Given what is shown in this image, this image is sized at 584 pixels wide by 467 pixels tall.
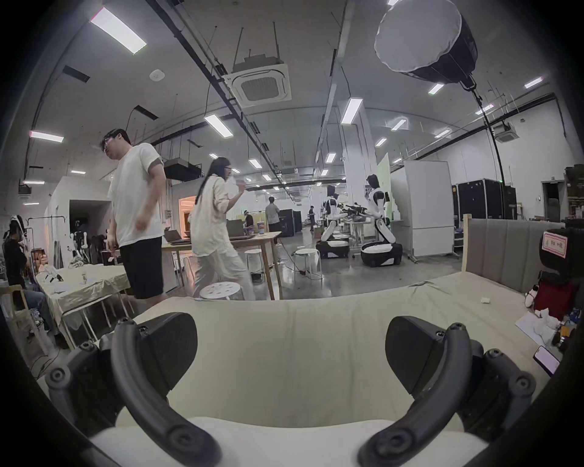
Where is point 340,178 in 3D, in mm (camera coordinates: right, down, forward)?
(2236, -2597, 7646)

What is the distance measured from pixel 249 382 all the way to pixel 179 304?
710 millimetres

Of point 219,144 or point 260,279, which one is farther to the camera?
point 219,144

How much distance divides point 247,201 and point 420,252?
699.7 cm

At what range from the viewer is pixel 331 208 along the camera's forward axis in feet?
11.324

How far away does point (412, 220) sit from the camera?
2.530 meters

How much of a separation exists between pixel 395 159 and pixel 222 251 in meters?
7.999

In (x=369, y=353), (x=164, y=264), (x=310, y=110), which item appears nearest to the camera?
(x=369, y=353)

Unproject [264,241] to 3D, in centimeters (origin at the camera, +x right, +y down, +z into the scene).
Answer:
(-26.4, 7.0, 161.2)

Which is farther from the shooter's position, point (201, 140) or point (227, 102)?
point (201, 140)

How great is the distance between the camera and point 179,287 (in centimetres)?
234.5

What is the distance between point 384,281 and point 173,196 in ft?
26.304

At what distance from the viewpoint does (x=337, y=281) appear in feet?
7.449

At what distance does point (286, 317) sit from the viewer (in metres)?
0.692

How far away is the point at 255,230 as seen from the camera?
208.6 centimetres

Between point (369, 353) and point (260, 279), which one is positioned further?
point (260, 279)

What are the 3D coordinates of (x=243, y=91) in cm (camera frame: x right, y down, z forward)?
(-85.7, -249.4, 227.4)

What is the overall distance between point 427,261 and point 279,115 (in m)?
6.431

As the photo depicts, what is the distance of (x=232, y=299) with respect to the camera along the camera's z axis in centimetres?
106.0

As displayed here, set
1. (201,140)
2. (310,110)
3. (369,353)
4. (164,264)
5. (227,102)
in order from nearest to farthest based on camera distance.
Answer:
(369,353) → (164,264) → (227,102) → (310,110) → (201,140)

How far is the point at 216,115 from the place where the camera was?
3.069 m

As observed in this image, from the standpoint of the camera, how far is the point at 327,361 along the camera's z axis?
1.351ft

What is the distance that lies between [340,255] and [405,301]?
2.880m
